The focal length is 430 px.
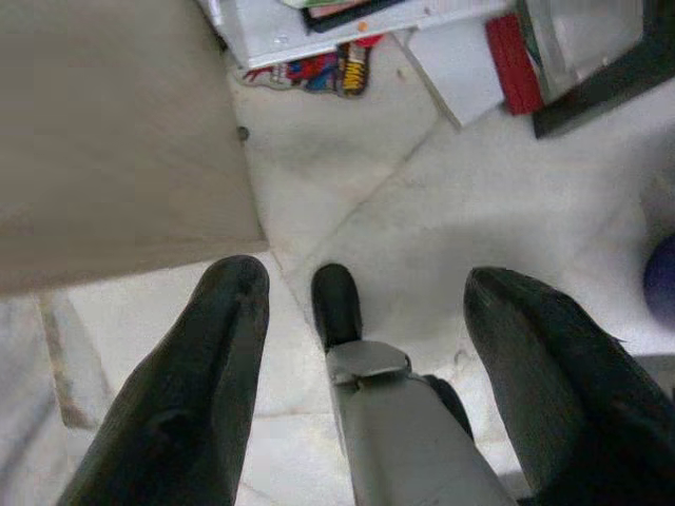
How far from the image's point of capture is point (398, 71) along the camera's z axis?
2.118ft

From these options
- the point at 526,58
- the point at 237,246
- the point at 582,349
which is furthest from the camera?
the point at 526,58

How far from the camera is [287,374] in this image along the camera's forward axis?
670 mm

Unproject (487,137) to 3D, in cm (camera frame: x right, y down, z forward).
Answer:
(22.3, -17.3, 65.3)

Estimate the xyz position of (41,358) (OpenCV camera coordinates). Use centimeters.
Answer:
(-46.2, 16.7, 66.2)

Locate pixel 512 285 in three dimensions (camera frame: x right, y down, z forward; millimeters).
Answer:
(35, 7, 88)

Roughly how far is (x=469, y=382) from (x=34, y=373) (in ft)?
2.221

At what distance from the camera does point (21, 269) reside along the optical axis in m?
0.169

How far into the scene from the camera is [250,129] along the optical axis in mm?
646

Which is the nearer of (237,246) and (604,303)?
(237,246)

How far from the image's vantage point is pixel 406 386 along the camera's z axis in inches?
11.47

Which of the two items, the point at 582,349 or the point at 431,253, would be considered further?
the point at 431,253

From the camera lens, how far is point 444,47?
624mm

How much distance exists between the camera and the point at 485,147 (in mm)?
654

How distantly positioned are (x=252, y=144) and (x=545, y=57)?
440 mm

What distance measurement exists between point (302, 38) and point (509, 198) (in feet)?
1.260

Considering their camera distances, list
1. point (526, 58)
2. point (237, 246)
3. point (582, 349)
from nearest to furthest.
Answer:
point (582, 349)
point (237, 246)
point (526, 58)

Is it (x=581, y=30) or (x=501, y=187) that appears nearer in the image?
(x=581, y=30)

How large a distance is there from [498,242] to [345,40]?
0.373 m

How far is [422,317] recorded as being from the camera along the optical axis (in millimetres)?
669

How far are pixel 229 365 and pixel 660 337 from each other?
0.811 m

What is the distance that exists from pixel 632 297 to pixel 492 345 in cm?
72.2

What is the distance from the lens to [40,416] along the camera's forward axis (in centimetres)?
66.5
